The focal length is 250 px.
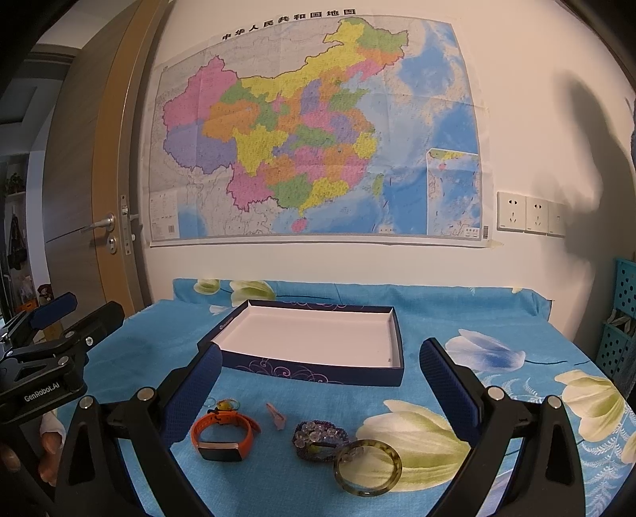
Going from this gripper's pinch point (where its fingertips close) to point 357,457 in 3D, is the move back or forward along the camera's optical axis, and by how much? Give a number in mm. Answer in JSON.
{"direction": "forward", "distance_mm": 54}

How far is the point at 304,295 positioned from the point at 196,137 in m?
0.508

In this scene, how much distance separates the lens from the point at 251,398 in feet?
0.874

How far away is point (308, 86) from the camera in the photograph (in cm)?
43.3

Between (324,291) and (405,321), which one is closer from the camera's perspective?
(405,321)

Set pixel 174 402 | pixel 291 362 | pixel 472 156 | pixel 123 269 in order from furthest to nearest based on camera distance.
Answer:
pixel 123 269, pixel 472 156, pixel 291 362, pixel 174 402

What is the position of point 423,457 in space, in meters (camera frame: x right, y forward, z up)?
(0.099, 0.168, -0.173)

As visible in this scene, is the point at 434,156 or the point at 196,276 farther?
the point at 196,276

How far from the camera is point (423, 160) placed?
43.8 centimetres

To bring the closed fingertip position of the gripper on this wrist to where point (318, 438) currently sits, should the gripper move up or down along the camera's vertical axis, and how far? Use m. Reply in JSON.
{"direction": "down", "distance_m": 0.118}

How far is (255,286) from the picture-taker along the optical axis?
0.569m

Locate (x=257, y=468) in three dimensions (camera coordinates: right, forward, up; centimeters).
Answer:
(-5.8, 17.0, -18.0)

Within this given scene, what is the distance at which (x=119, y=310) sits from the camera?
120 mm

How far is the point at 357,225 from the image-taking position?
0.505 m

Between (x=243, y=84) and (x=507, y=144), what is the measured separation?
2.150ft

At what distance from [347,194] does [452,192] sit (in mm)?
230

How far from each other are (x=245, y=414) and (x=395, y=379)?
0.187 metres

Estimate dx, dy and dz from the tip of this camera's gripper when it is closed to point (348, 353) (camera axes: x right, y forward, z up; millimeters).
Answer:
(42, 229, -84)

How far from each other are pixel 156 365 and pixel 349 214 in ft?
1.527

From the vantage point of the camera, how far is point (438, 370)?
8.5cm

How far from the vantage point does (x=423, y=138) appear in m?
0.424

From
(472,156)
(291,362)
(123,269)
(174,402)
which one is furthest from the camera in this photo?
(123,269)

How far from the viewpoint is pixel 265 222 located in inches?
21.36

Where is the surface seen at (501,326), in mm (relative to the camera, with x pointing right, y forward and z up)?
(364, 383, -102)

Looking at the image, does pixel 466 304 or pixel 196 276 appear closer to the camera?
pixel 466 304

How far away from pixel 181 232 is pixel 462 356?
2.339 ft

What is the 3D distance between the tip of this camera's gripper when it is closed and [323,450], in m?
0.136
